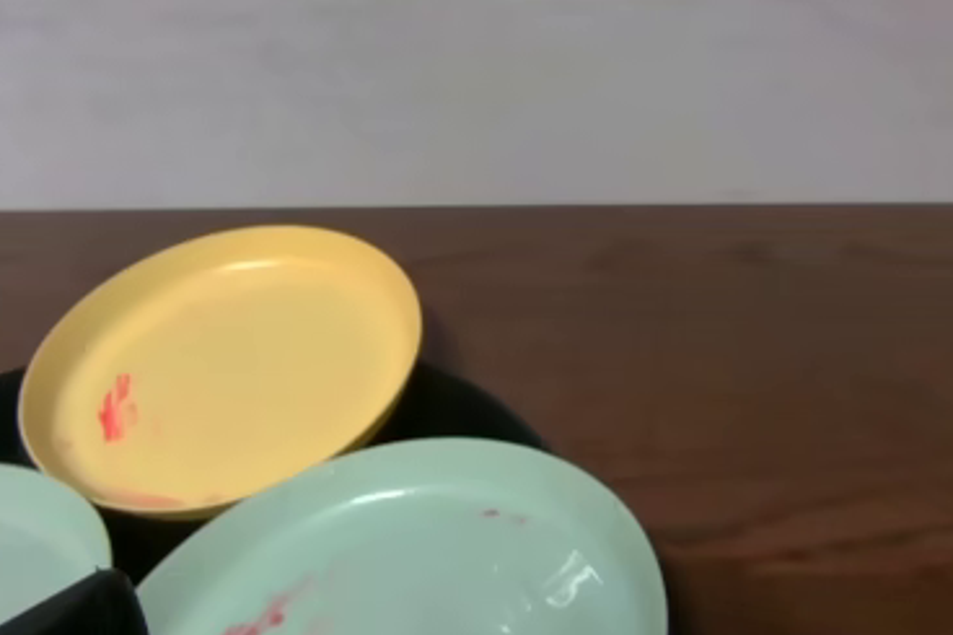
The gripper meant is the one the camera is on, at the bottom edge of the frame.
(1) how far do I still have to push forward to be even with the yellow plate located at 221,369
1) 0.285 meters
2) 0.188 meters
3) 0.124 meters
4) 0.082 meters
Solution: 1
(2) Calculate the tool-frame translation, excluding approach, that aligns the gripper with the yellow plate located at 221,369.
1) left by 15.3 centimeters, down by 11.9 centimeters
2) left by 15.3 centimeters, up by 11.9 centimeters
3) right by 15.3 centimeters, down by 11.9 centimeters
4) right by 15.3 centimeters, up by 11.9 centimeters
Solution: 1
